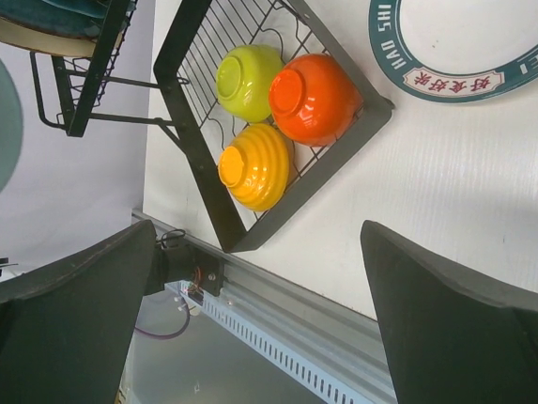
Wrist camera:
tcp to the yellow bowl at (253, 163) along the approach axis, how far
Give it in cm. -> 24.2 cm.
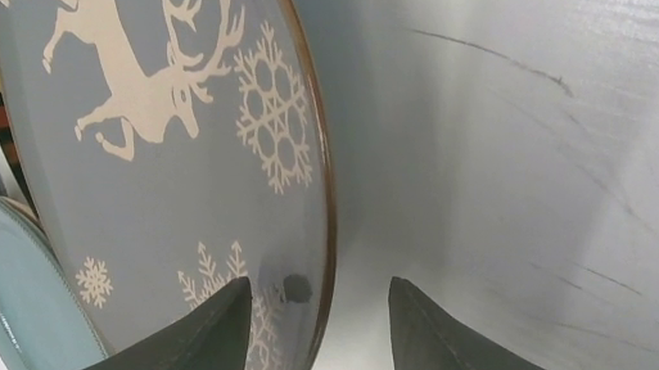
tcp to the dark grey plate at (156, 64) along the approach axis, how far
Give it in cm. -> 7.8 cm.
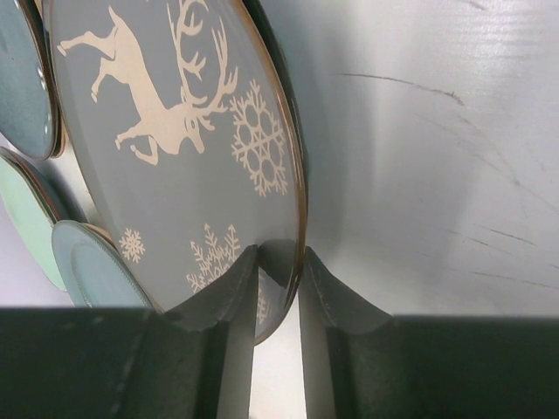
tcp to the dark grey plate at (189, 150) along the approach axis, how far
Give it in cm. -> 5.5 cm.
